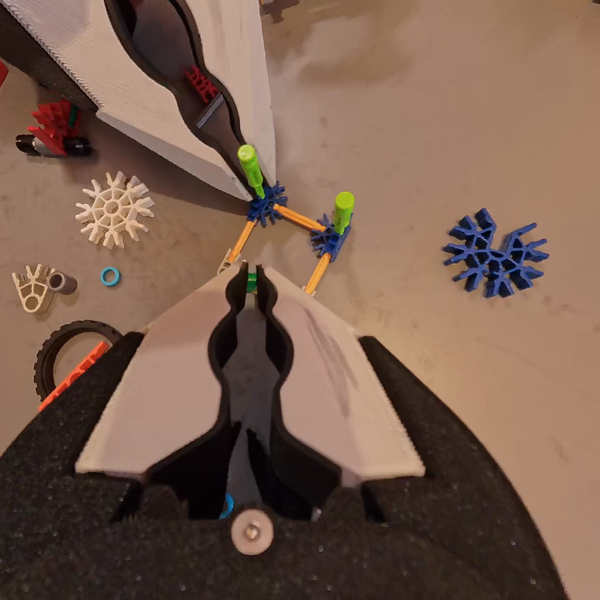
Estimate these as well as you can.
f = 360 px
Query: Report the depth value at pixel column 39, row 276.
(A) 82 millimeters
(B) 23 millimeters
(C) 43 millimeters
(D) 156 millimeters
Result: D
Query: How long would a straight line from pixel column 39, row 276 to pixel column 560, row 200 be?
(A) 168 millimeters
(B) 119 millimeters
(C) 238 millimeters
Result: C
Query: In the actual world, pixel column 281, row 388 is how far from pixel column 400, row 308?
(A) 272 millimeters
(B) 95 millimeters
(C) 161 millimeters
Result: B
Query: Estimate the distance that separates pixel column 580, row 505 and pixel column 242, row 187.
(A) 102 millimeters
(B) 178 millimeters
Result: B
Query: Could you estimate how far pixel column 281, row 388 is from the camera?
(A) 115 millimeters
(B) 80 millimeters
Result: B
